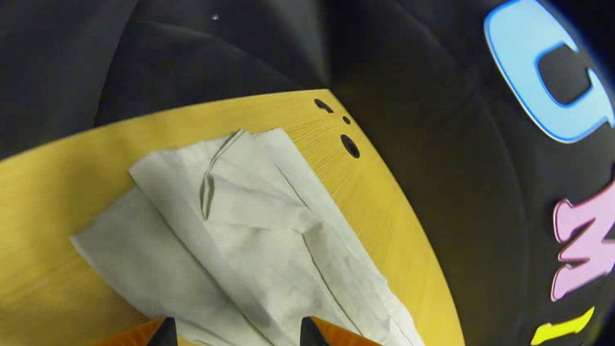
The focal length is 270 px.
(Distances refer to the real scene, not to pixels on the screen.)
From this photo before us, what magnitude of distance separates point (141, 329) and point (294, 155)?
0.826 ft

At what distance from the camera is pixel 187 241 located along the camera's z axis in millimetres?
158

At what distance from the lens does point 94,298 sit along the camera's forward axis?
0.320 feet

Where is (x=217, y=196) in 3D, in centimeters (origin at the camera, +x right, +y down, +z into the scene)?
(-6.7, 1.9, 18.7)

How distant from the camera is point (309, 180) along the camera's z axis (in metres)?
0.299

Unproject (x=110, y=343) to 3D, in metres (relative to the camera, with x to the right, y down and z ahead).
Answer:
(-0.079, 0.082, 0.064)

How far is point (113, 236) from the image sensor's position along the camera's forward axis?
0.126m

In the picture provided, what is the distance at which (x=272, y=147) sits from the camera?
0.284 metres

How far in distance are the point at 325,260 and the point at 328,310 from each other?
54 mm

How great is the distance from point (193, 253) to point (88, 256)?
0.072m

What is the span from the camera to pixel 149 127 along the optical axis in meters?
0.193

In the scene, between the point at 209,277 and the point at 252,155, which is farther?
the point at 252,155

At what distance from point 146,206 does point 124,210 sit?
17 millimetres

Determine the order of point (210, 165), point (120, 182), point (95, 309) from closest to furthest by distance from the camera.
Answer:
point (95, 309), point (120, 182), point (210, 165)

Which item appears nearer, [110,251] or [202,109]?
[110,251]

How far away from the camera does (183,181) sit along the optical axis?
17.9cm

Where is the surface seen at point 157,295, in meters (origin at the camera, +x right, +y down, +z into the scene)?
(-0.089, 0.085, 0.125)

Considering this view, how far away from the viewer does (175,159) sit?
0.186m

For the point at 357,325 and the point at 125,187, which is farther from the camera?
the point at 357,325

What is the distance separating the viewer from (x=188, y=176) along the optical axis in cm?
18.6

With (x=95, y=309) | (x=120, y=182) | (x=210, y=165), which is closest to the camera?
(x=95, y=309)

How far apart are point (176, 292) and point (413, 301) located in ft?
1.229

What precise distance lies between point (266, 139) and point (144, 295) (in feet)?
0.702
